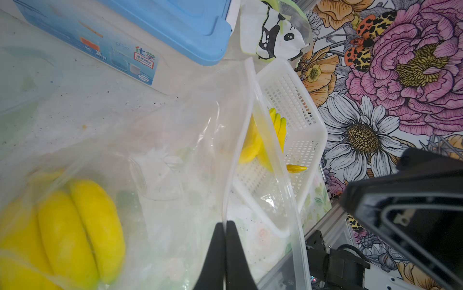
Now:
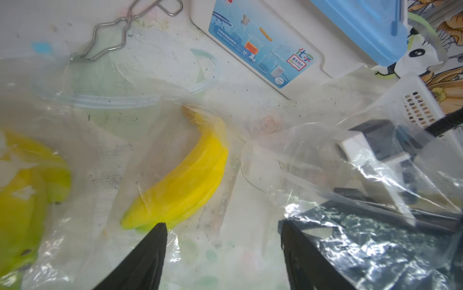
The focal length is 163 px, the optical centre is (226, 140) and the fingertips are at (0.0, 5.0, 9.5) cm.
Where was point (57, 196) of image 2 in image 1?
out of view
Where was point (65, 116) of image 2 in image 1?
out of view
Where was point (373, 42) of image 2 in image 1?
[182, 44]
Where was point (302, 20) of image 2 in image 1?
[113, 16]
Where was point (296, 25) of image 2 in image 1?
[112, 21]
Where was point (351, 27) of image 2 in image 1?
[154, 29]
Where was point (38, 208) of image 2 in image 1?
out of view
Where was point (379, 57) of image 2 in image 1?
[197, 58]
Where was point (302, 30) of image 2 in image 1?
[123, 27]
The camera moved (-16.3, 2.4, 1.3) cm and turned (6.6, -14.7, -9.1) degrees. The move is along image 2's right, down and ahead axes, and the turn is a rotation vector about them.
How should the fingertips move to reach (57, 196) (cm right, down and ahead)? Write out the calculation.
Same point in image 1: out of view, so can't triangulate
Estimated depth ≈ 16.8 cm
Right of the camera ≈ -17.6 cm
Down from the camera ≈ 5.5 cm
From the fingertips = (right, down, depth) − fingertips = (-17.6, 5.5, 16.8) − (0.0, 5.0, 9.5) = (-17.6, 0.5, 7.3) cm
Between the fingers? no
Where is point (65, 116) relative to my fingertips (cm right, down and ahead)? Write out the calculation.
Same point in image 1: out of view, so can't triangulate
Estimated depth ≈ 21.9 cm
Right of the camera ≈ -21.8 cm
Down from the camera ≈ -3.0 cm
From the fingertips = (right, down, depth) − fingertips = (-21.8, -3.0, 21.9) − (0.0, 5.0, 9.5) = (-21.8, -8.0, 12.4) cm
Between the fingers? no
